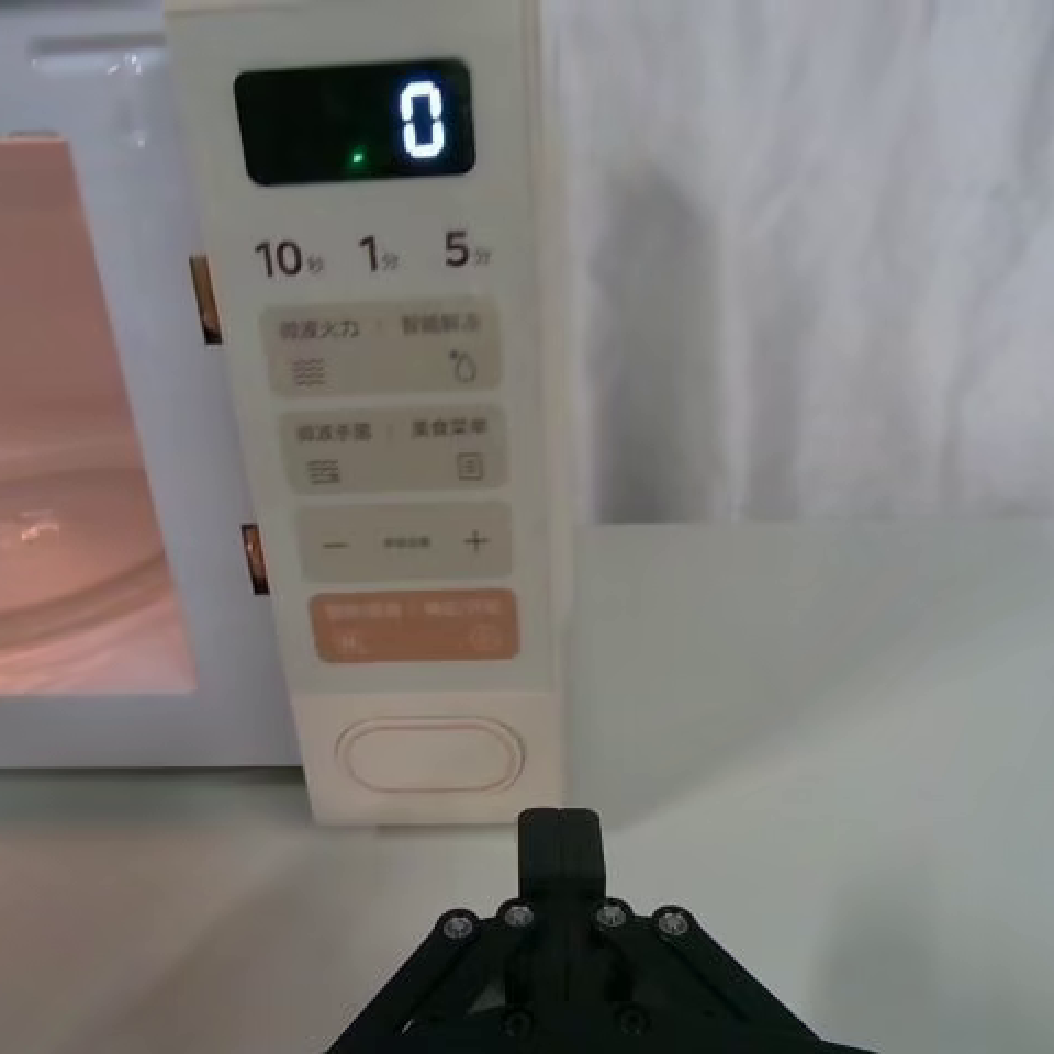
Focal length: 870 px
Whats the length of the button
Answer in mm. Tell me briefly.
Around 58 millimeters long.
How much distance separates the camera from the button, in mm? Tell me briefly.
About 265 millimeters from the camera.
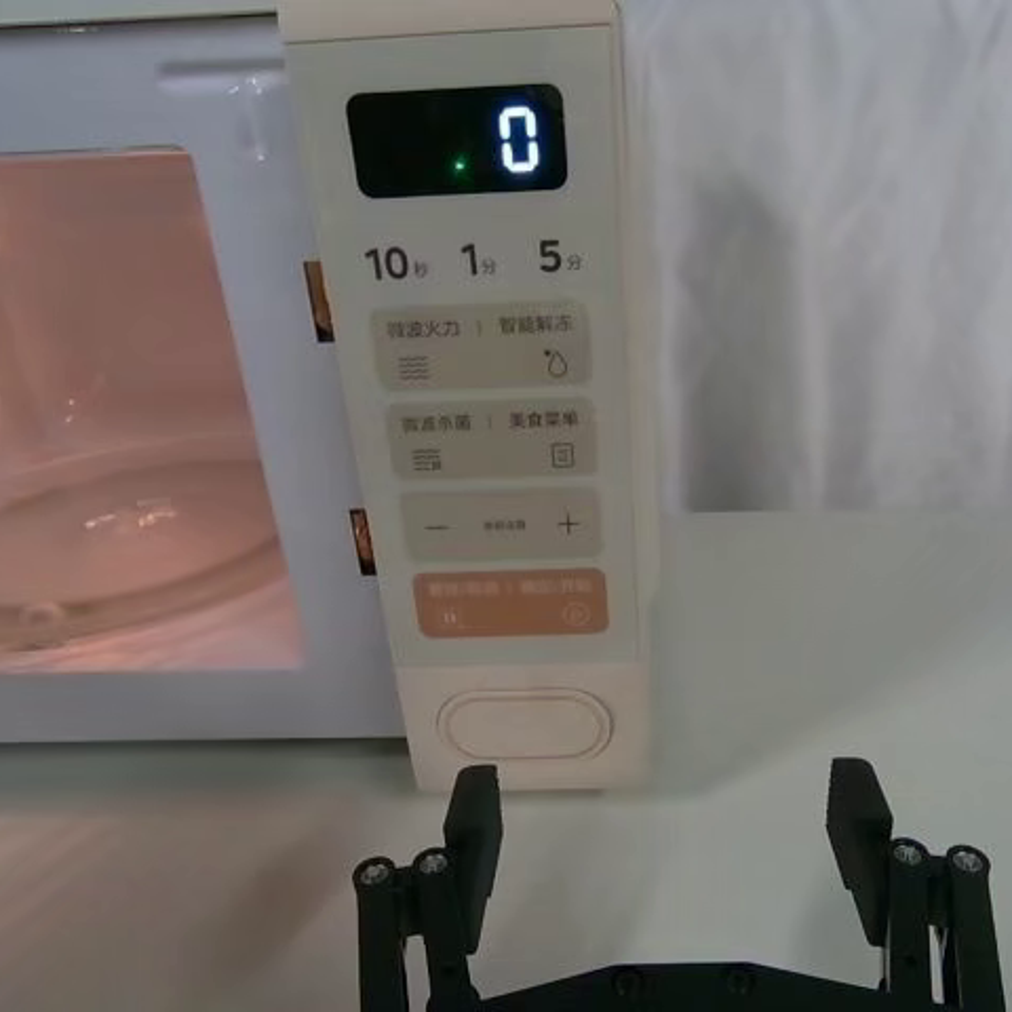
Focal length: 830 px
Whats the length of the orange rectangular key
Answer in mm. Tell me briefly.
Around 58 millimeters long.
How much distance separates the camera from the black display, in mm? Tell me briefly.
About 201 millimeters from the camera.
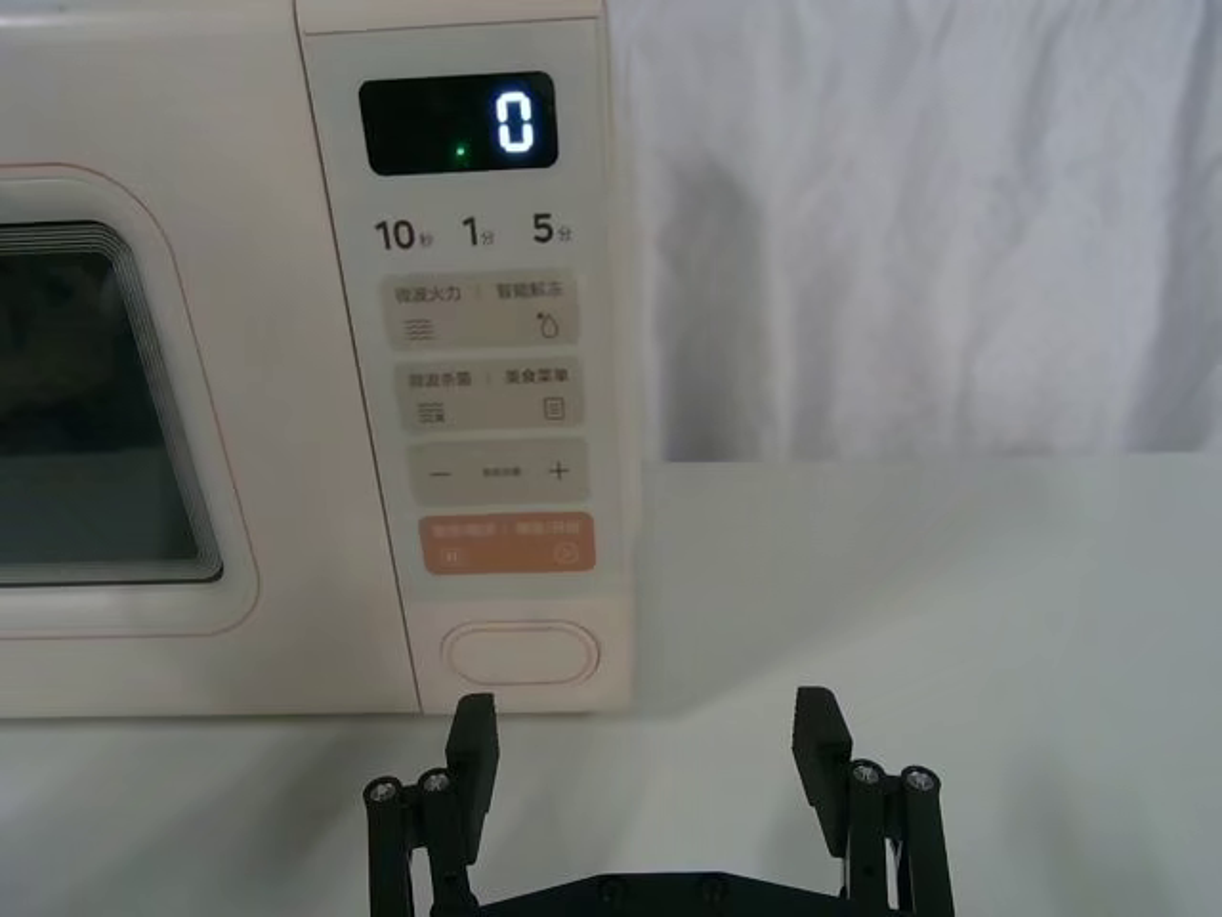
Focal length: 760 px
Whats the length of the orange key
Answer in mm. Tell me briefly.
Around 59 millimeters long.
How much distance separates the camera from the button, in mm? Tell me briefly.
About 273 millimeters from the camera.
